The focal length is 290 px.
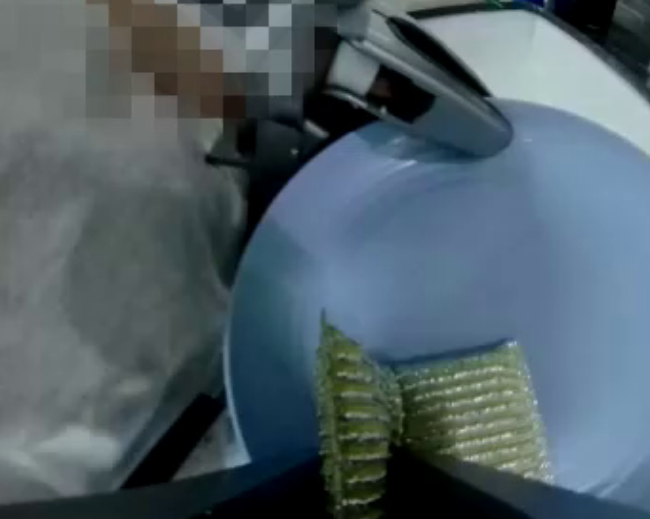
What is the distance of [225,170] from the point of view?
19.5cm

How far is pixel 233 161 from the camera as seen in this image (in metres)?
0.18

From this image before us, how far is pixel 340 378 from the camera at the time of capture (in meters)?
0.09

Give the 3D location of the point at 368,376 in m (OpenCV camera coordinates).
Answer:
(0.014, 0.040, 0.092)

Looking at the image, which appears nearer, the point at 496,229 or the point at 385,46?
the point at 385,46

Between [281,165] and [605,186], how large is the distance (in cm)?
19.6

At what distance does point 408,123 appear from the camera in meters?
0.13

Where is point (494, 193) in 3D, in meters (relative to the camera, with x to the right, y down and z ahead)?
(0.098, -0.042, 0.151)

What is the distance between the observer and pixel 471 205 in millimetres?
155

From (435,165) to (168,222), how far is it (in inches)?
6.06

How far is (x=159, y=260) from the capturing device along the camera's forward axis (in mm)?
148

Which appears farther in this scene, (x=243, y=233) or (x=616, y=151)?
(x=243, y=233)

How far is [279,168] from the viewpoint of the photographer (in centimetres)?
18.4

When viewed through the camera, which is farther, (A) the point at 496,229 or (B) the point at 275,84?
(A) the point at 496,229

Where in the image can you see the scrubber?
(467, 409)

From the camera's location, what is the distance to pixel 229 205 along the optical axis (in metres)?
0.19

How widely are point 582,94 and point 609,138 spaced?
25.4cm

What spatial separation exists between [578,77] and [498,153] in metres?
0.29
